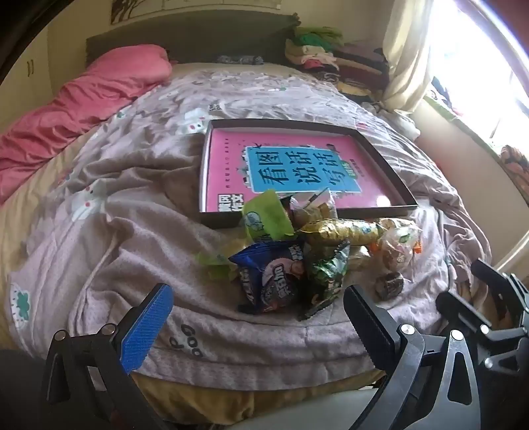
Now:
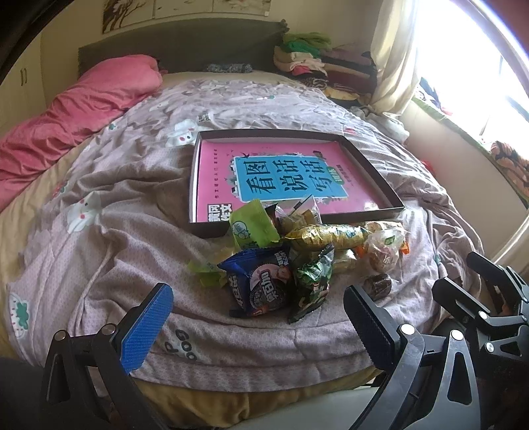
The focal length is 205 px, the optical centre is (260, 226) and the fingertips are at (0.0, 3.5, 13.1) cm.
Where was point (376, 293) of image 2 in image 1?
[388, 292]
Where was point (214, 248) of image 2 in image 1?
[224, 240]
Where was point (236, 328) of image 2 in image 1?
[245, 324]
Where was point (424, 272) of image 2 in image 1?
[435, 272]
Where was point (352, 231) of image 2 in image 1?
[368, 226]
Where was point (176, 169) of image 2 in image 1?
[186, 157]
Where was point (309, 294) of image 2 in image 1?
[323, 291]
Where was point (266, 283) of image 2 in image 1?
[279, 278]
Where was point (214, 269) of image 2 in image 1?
[224, 262]
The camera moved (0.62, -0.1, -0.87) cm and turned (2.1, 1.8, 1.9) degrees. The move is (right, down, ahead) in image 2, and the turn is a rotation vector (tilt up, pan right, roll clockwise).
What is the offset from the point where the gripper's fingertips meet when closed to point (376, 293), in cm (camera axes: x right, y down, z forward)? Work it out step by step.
Same point in image 1: (388, 292)
Lens distortion: too large to triangulate
Depth by eye ~ 19.1 cm
Right of the camera ~ 12.8 cm
Down from the camera ~ 7.4 cm
From the fingertips = (right, down, depth) - fingertips = (12.8, 7.4, 19.1) - (0.0, 3.5, 13.1) = (12.8, 3.9, 6.0) cm
If I closed now, would that point be between the fingertips? no
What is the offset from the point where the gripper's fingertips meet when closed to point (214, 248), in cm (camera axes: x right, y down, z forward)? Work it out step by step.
Same point in image 1: (224, 240)
Lens distortion: small
With the camera's turn undone = (224, 240) rotated by (-2.1, -1.8, -1.9) degrees = (218, 249)
Disparity in x = 218 - 214 = 4 px, too small to triangulate
Depth by eye ~ 20.3 cm
Right of the camera ~ -4.7 cm
Down from the camera ~ 2.3 cm
From the fingertips = (right, down, depth) - fingertips = (-4.7, 2.3, 20.3) - (0.0, 3.5, 13.1) = (-4.7, -1.2, 7.2) cm
If I closed now, would that point be between the fingertips? no
